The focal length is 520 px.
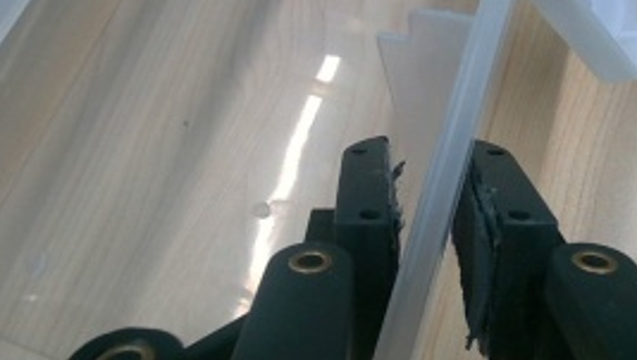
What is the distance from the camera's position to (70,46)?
247 mm

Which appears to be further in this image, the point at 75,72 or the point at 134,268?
the point at 75,72

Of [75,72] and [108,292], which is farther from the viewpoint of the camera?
[75,72]

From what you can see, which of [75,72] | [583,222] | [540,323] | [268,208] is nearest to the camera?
[540,323]

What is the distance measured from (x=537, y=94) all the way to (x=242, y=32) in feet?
0.41

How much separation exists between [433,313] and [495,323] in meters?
0.09

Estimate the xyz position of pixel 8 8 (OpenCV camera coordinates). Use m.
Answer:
(-0.143, -0.080, 0.263)

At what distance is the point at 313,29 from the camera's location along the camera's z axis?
22.0cm

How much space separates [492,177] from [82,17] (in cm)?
22.4

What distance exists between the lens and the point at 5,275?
0.21 metres

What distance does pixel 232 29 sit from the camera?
23.0cm

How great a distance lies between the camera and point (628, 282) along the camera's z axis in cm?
6.5

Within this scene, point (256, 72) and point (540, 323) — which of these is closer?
point (540, 323)

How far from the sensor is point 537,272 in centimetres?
7.6

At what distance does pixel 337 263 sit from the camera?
77 millimetres

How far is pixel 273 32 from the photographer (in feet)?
0.73

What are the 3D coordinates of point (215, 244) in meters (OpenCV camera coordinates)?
(-0.036, 0.023, 0.193)

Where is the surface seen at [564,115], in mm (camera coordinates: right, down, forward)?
(89, -23, 178)

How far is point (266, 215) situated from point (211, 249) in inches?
0.90

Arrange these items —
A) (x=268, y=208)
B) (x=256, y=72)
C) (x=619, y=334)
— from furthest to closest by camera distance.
1. (x=256, y=72)
2. (x=268, y=208)
3. (x=619, y=334)

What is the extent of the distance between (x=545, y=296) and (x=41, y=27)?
0.26m

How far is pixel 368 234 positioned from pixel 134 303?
0.14m

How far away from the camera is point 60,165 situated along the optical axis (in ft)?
0.73
